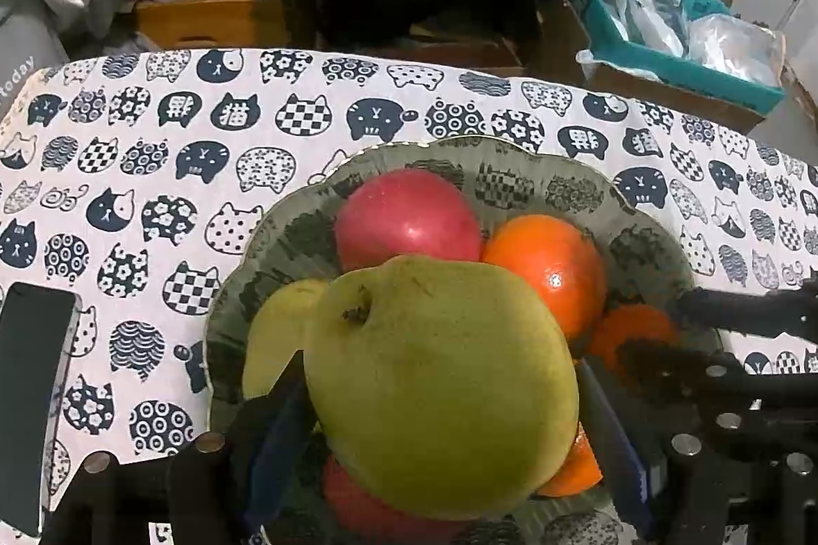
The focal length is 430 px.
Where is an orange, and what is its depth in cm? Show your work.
Pixel: (546, 250)
Opposite edges: (506, 222), (602, 309)
Span in the image = sqrt((602 - 506)^2 + (309 - 222)^2) = 130 px
Physical span: about 6.4 cm
Distance from the camera = focal length * physical span / span in the image = 430 * 6.4 / 130 = 21.2 cm
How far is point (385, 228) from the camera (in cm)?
18.7
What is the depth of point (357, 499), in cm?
13.4
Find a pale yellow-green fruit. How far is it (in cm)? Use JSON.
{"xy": [442, 376], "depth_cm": 8.0}
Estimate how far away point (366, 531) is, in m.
0.132
